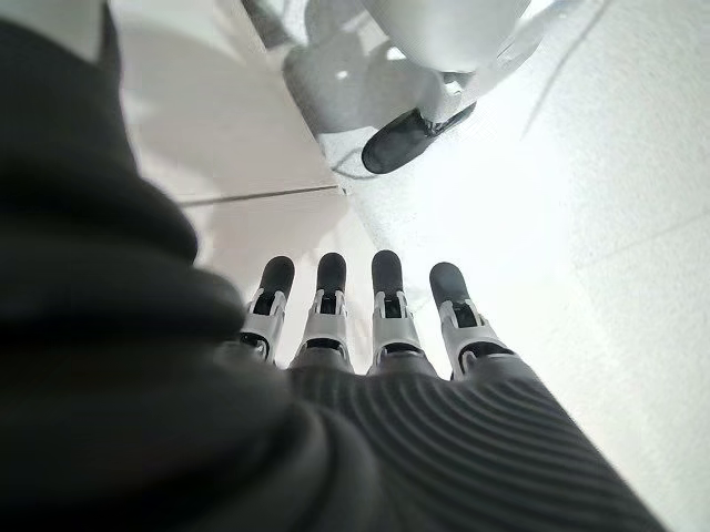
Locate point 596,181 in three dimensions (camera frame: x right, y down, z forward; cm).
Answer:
(35.4, -11.4, 43.3)

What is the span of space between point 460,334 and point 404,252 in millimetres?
420

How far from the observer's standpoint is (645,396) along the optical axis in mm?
473

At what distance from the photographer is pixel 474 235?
48.2cm

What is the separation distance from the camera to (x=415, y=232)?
49.8 centimetres

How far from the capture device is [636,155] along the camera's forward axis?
41.6 centimetres

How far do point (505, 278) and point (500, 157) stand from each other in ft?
0.560

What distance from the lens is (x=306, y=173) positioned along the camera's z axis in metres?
0.338

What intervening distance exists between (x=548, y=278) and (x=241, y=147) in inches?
18.06

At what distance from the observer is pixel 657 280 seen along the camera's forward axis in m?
0.442

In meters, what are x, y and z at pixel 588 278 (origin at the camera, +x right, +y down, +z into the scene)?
(0.365, 0.015, 0.460)

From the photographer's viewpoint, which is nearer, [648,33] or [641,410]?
[648,33]

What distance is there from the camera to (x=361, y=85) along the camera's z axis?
1.553 feet

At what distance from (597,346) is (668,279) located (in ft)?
0.410

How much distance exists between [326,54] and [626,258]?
1.644 ft

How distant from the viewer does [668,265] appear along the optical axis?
0.435 meters

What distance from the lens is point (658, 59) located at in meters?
0.388

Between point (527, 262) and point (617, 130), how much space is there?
194mm

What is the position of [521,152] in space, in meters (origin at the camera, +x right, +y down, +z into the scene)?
(0.263, -0.155, 0.445)
